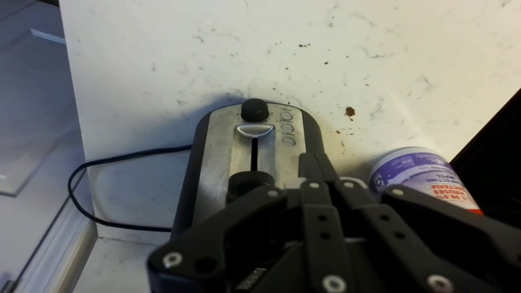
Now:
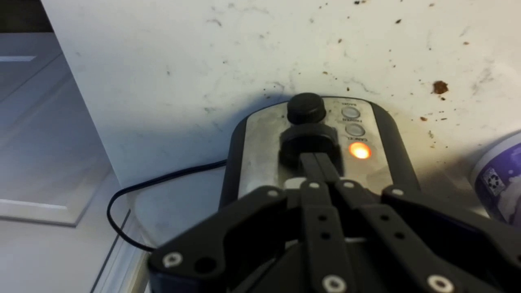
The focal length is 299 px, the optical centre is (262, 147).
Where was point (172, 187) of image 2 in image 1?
[134, 164]
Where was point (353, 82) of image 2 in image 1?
[292, 98]
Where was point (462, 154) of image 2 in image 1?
[362, 161]
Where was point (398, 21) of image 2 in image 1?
[326, 63]
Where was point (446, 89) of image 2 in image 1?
[353, 113]
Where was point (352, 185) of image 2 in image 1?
on the gripper
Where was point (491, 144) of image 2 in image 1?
[380, 156]
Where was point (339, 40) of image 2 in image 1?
[286, 68]
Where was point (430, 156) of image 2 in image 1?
[342, 160]
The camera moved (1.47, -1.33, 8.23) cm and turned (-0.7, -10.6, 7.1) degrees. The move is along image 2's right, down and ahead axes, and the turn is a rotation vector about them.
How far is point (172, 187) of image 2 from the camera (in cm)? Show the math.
In image 1: (134, 164)
Lens distortion: small
Without the rotation = (134, 164) rotated by (0.7, 10.6, -7.1) degrees = (198, 171)
Parallax in x = 198 - 172 = 26 px
Pixels from centre = 198 - 262 = -64 px
Depth = (focal length * move right - pixels from centre * move ahead) / parallax = (299 * 1.47 - (-64) * 8.23) / 26 = (439.53 - (-526.72)) / 26 = 966.25 / 26 = 37.2 cm
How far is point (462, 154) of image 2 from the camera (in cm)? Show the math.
In image 1: (362, 161)
Lens distortion: small
Without the rotation = (362, 161) rotated by (0.7, 10.6, -7.1) degrees = (429, 141)
Parallax in x = 429 - 462 = -33 px
Pixels from centre = 429 - 262 = 167 px
Depth = (focal length * move right - pixels from centre * move ahead) / parallax = (299 * 1.47 - 167 * 8.23) / (-33) = (439.53 - 1374.41) / (-33) = -934.88 / (-33) = 28.3 cm
